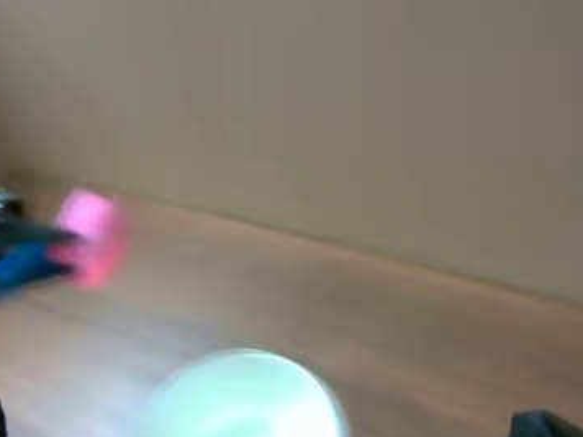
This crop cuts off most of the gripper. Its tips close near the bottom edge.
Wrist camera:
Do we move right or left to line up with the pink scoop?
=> left
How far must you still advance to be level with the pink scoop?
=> 0.285 m
